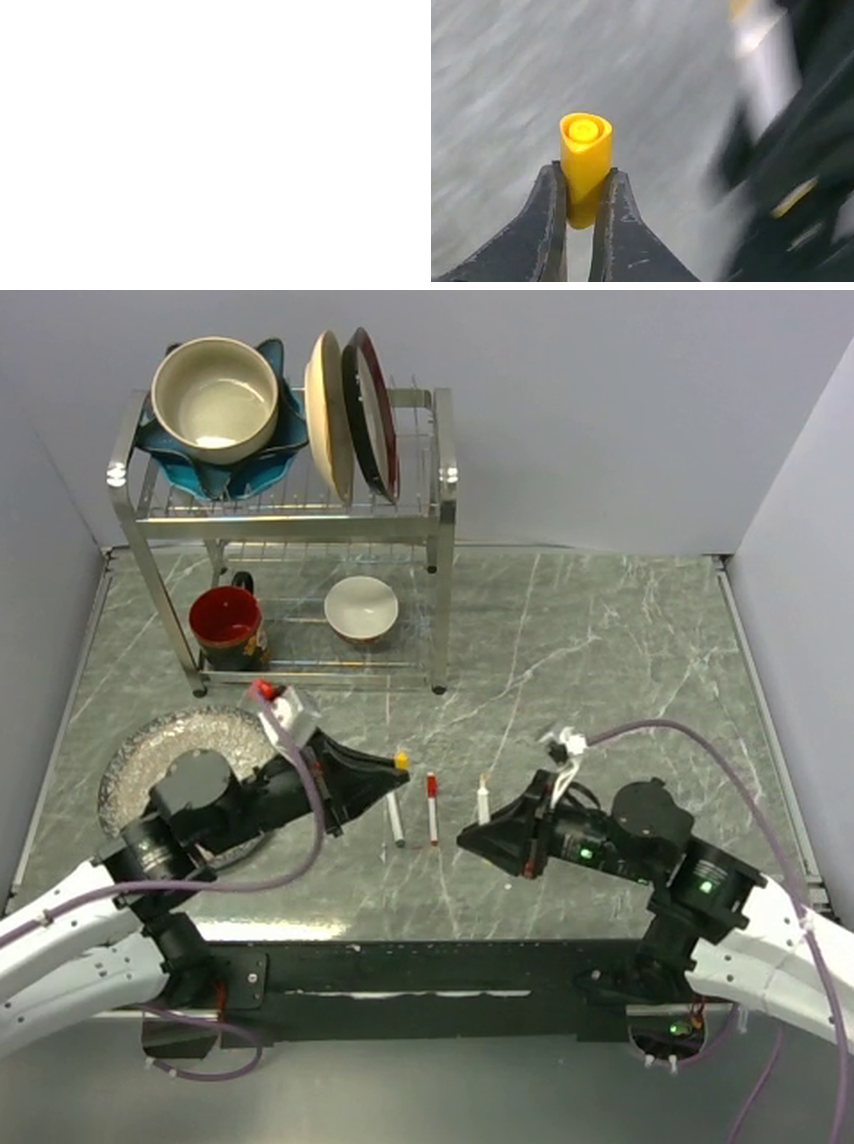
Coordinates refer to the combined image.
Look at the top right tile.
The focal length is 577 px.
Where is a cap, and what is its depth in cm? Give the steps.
Location: (584, 156)
Opposite edges: (562, 170), (609, 170)
Span in the image = 609 − 562 = 47 px
True span ≈ 1.1 cm
Distance from the camera = focal length × true span ÷ span in the image = 577 × 1.1 ÷ 47 = 13.5 cm
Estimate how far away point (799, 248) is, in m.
0.495
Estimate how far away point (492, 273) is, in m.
0.080
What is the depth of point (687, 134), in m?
0.540
